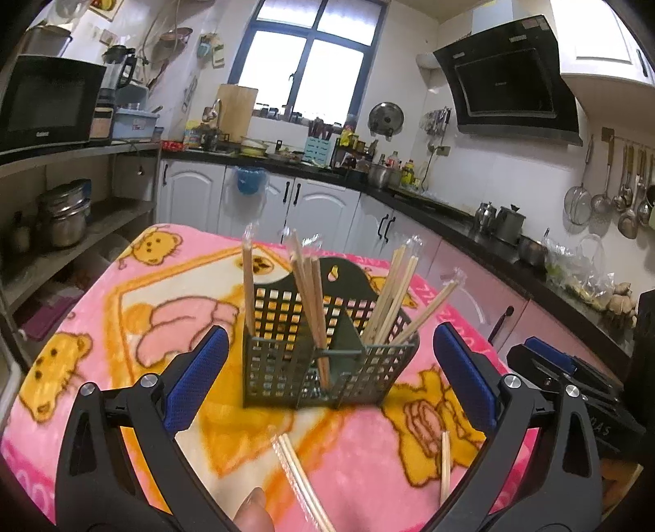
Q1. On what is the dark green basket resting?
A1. A patterned pink cloth

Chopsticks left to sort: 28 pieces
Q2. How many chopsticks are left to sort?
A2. 28 pieces

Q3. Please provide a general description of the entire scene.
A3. The photo shows a kitchen with white and pink-tinted cabinets, a dark countertop, a window and a black range hood. In the foreground, two black gripper devices with blue pads face a table spread with a pink, yellow and white cartoon-patterned cloth. Pale wooden sticks resembling chopsticks are placed in a basket and on the cloth.

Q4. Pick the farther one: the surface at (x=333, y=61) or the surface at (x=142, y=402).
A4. The surface at (x=333, y=61).

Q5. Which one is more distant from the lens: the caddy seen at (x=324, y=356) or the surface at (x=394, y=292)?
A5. Looks like the surface at (x=394, y=292).

